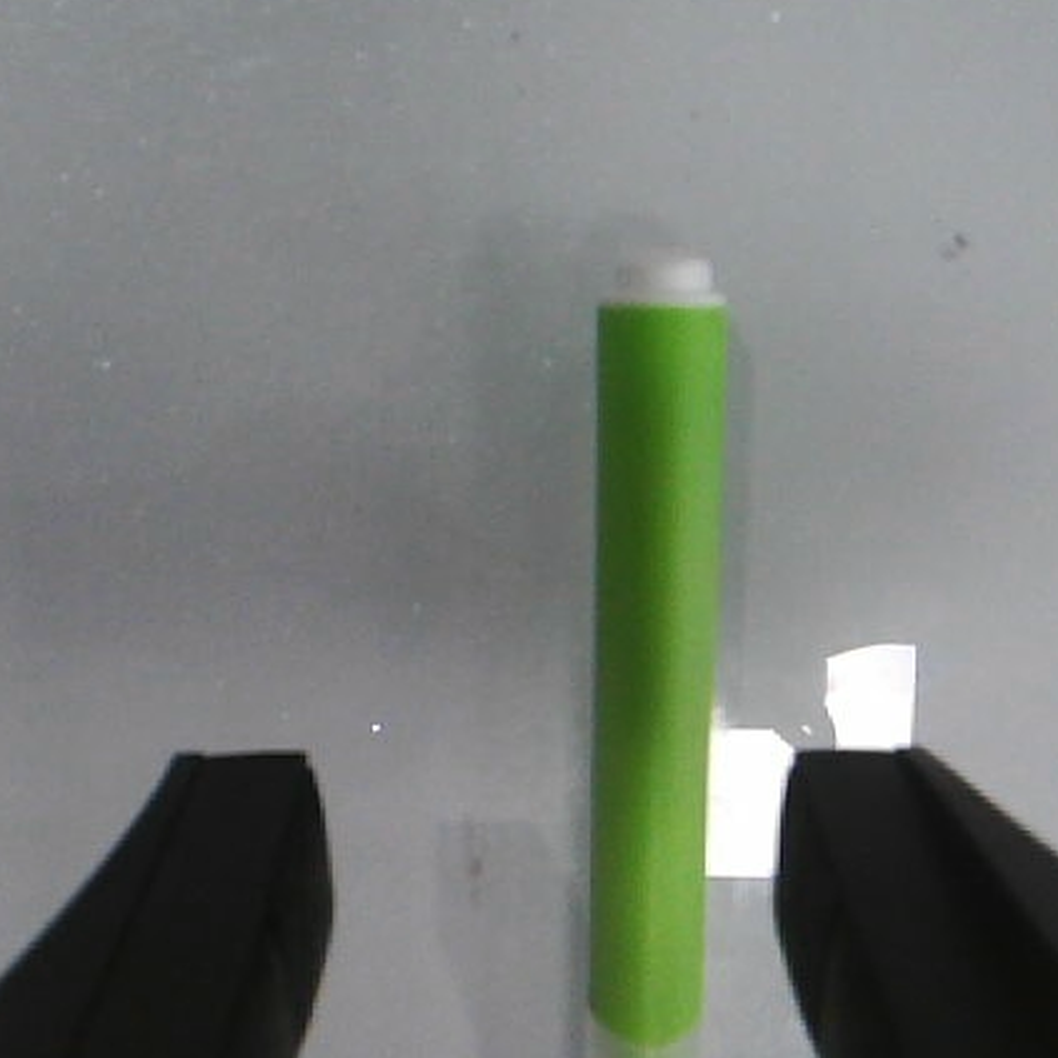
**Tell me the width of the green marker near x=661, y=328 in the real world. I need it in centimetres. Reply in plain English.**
To fit around the green marker near x=661, y=328, the fingers should spread 1.6 cm.

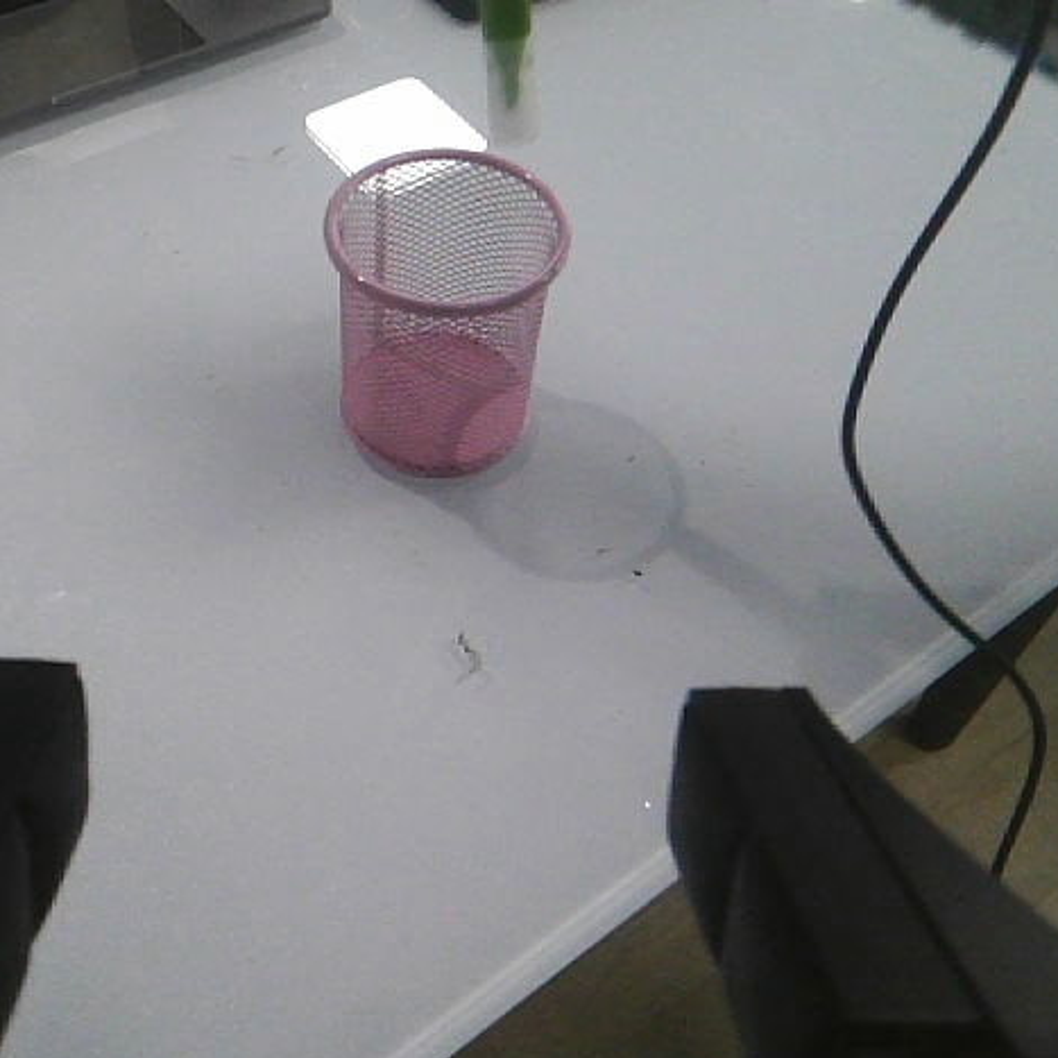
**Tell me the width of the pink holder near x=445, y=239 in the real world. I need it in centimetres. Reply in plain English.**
To fit around the pink holder near x=445, y=239, the fingers should spread 7.6 cm.

